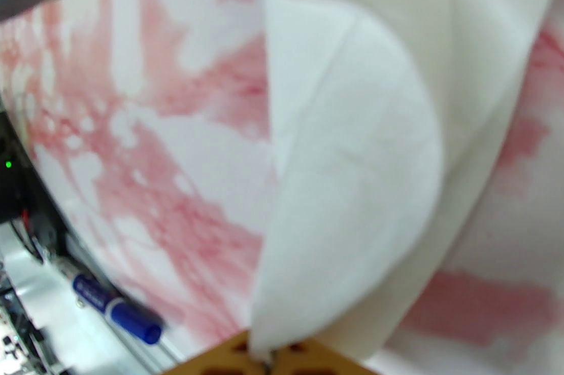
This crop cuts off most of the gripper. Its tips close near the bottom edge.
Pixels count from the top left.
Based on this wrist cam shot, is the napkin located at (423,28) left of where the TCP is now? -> no
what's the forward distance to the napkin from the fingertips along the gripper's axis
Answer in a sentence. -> The approach-axis offset between the TCP and the napkin is 6 mm.
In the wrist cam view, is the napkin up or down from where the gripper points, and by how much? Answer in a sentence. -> In the tool frame, the napkin's up/down displacement from the approach line is 85 mm up.
